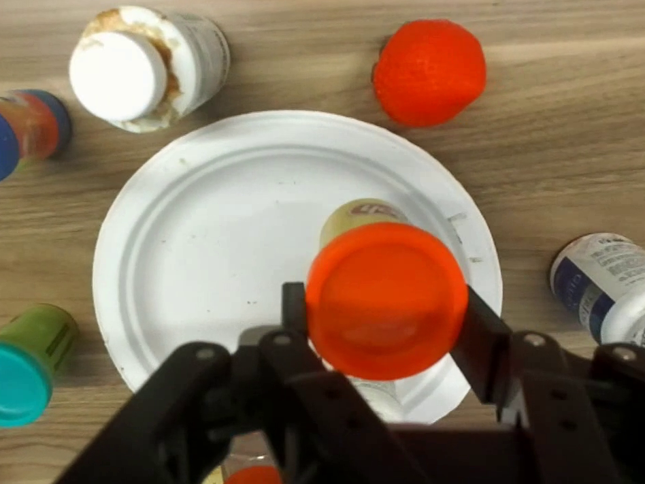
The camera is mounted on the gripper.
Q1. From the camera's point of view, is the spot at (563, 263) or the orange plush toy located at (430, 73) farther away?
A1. The spot at (563, 263).

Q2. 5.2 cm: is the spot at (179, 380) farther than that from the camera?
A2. Yep.

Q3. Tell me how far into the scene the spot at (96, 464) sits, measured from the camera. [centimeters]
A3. 8.1 cm.

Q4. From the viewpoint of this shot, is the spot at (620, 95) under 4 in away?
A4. Nope.

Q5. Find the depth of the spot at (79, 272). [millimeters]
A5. 280 mm.

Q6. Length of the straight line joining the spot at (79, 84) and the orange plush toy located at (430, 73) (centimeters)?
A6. 12.9 cm.

